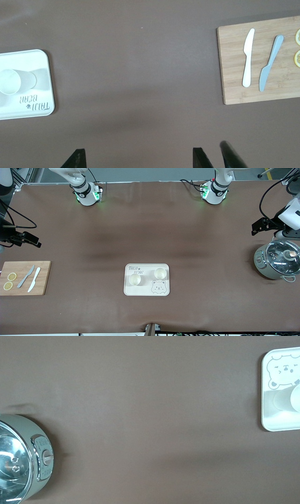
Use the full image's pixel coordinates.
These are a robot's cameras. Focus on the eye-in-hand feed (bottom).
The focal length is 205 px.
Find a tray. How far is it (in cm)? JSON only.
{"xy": [279, 422], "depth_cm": 57.5}
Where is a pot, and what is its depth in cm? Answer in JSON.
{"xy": [0, 461], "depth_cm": 55.6}
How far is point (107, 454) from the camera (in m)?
0.606
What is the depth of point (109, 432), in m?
0.597
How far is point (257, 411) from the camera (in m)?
0.578
